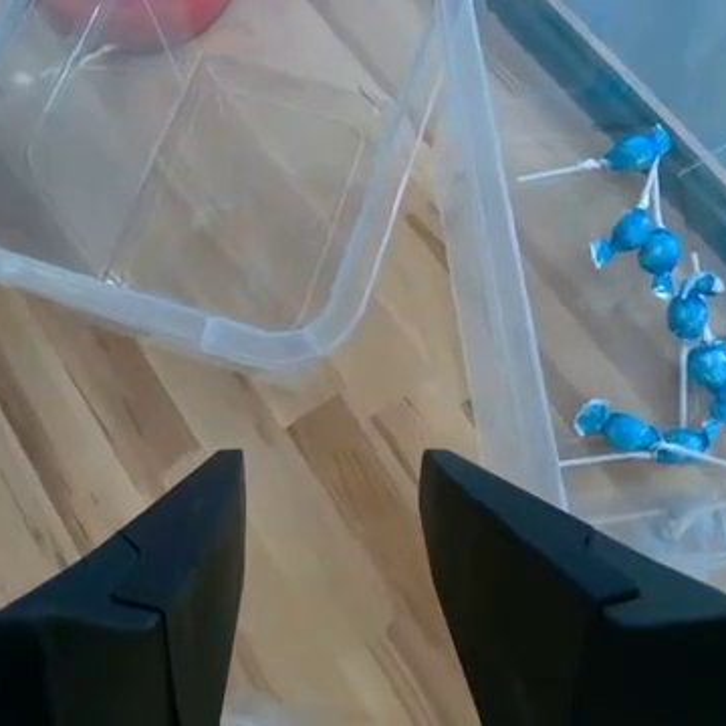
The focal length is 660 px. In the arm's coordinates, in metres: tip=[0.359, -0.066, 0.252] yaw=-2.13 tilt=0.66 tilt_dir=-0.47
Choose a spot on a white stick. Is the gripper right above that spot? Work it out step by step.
White stick: at (587, 164)
Going straight down, the gripper lands at: (334, 534)
Offset right in the picture ≈ 0.163 m
Offset up in the picture ≈ 0.224 m
Picture right, in the arm's axes = (cos(yaw), sin(yaw)) = (cos(-2.13), sin(-2.13)) = (-0.531, -0.848)
Picture up, in the arm's axes = (-sin(yaw), cos(yaw)) = (0.848, -0.531)
Move = offset right * picture right + offset up * picture up = 0.163 * (-0.531, -0.848) + 0.224 * (0.848, -0.531) = (0.103, -0.257) m
Target = tip + move = (0.359, -0.066) + (0.103, -0.257) = (0.462, -0.323) m
Length of the move = sqrt(0.103^2 + (-0.257)^2) = 0.277 m
Lined up (within 0.02 m)? 0.277 >= 0.02, so no
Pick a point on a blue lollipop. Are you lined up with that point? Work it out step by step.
Blue lollipop: at (624, 430)
Going straight down, the gripper lands at: (334, 534)
Offset right in the picture ≈ 0.154 m
Offset up in the picture ≈ 0.053 m
Picture right, in the arm's axes = (cos(yaw), sin(yaw)) = (cos(-2.13), sin(-2.13)) = (-0.531, -0.848)
Picture up, in the arm's axes = (-sin(yaw), cos(yaw)) = (0.848, -0.531)
Move = offset right * picture right + offset up * picture up = 0.154 * (-0.531, -0.848) + 0.053 * (0.848, -0.531) = (-0.037, -0.159) m
Target = tip + move = (0.359, -0.066) + (-0.037, -0.159) = (0.322, -0.225) m
Length of the move = sqrt((-0.037)^2 + (-0.159)^2) = 0.163 m
Lined up (within 0.02 m)? 0.163 >= 0.02, so no
